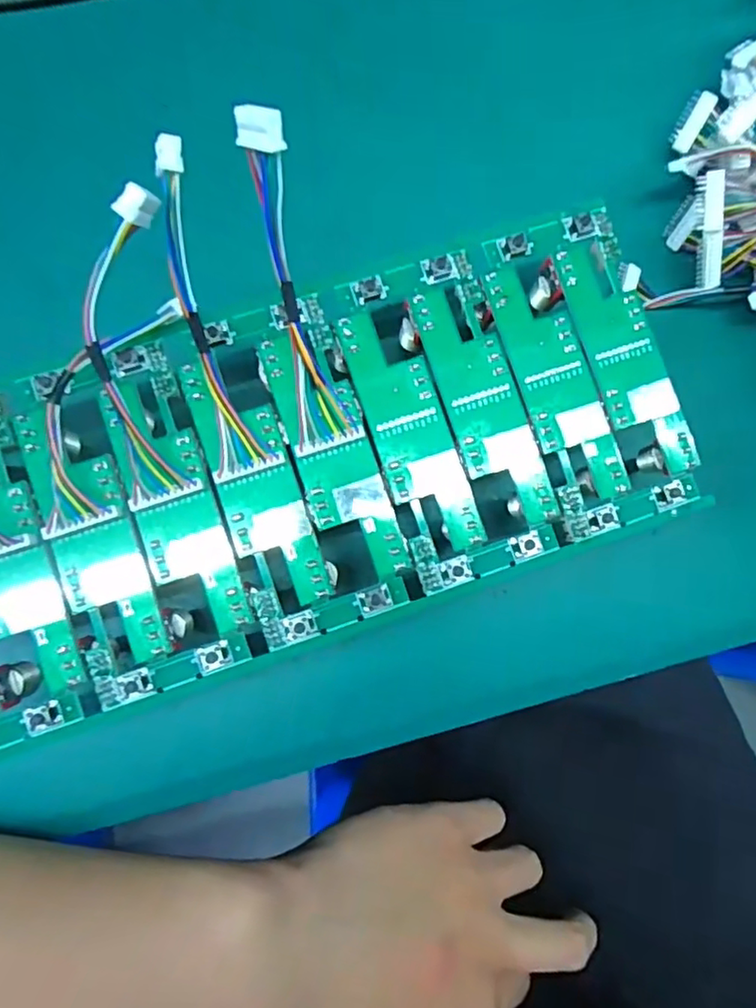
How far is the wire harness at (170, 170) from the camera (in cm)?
16.1
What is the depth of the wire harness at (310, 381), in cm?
16.1
